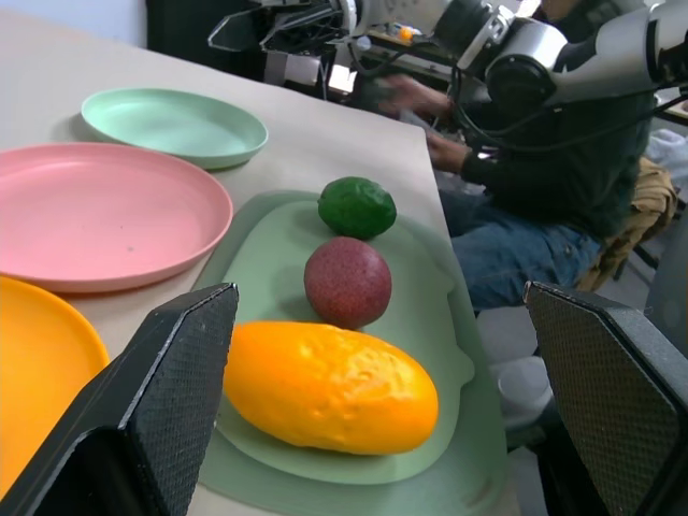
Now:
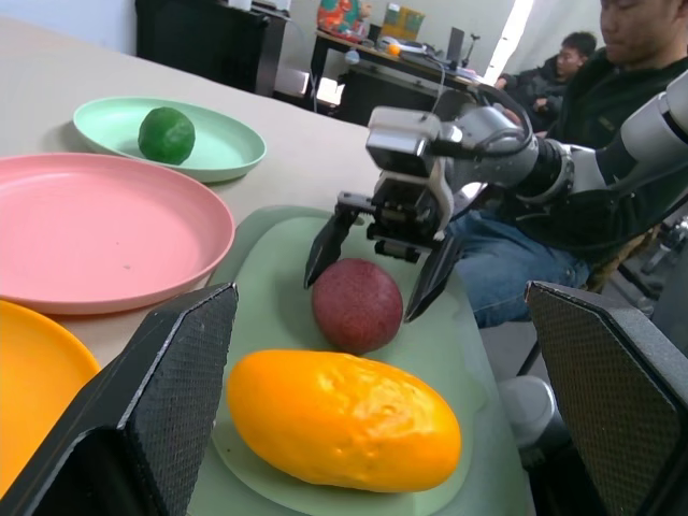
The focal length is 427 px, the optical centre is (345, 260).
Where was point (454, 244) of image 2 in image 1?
moved
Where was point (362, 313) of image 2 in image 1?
[351, 289]
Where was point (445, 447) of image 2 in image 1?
[421, 412]
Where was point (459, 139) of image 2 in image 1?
moved
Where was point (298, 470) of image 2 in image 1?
[280, 431]
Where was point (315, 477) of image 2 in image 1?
[297, 438]
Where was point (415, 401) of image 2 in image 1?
[392, 368]
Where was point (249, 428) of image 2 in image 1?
[235, 392]
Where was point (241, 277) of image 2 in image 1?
[238, 258]
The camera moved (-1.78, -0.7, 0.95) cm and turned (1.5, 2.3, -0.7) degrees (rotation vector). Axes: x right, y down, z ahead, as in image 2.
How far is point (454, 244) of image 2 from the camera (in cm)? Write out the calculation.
Match in image 1: it moved, so can't triangulate
Estimated depth ≈ 29.1 cm
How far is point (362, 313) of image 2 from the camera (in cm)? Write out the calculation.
Match in image 1: (351, 289)
Lens distortion: small
Without the rotation = (351, 289) rotated by (-1.5, -2.3, 0.7) degrees = (333, 300)
Disparity in x = 333 − 362 = -29 px
Pixels from centre = 333 − 345 = -12 px
Depth = (focal length × move right − pixels from centre × move ahead) ÷ disparity = (427 × (-1.78) − (-12) × 0.95) ÷ (-29) = (-760.06 − (-11.4)) ÷ (-29) = -748.66 ÷ (-29) = 25.8 cm
